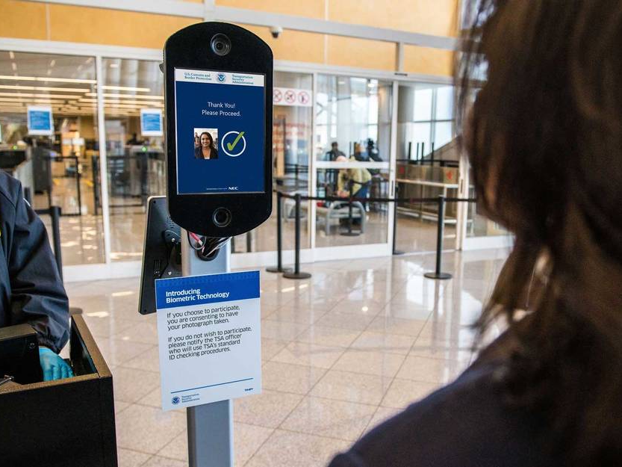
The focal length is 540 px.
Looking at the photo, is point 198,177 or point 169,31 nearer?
point 198,177

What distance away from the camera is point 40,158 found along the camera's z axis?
27.2 ft

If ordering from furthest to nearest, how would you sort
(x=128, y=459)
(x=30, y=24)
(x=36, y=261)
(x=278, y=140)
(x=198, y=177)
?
(x=278, y=140) > (x=30, y=24) > (x=128, y=459) > (x=36, y=261) > (x=198, y=177)

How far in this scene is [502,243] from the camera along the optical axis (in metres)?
0.61

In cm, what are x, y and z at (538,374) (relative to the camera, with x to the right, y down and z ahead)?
(21, 13, 48)

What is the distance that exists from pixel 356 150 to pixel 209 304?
655cm

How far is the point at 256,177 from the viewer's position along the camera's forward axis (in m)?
1.11

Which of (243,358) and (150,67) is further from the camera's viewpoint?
(150,67)

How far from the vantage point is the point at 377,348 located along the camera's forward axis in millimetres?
4123

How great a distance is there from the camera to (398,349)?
4113 millimetres

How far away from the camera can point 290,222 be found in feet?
26.6

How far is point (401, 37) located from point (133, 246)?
4.66 meters

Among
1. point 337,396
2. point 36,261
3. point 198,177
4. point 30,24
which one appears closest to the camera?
point 198,177

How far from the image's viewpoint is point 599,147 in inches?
16.4

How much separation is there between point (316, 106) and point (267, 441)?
508 cm

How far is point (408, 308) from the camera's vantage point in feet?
16.9

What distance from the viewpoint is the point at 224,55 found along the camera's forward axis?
1.05 meters

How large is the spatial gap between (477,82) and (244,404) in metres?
2.99

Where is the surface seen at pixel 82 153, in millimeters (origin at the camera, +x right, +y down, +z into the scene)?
(-3659, -1280, 8622)

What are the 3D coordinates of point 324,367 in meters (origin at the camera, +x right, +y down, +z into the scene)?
(0.09, 0.94, 3.76)

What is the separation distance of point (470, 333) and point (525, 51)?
0.33 meters

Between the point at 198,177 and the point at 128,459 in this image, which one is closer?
the point at 198,177

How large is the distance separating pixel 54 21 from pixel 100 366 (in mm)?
5595
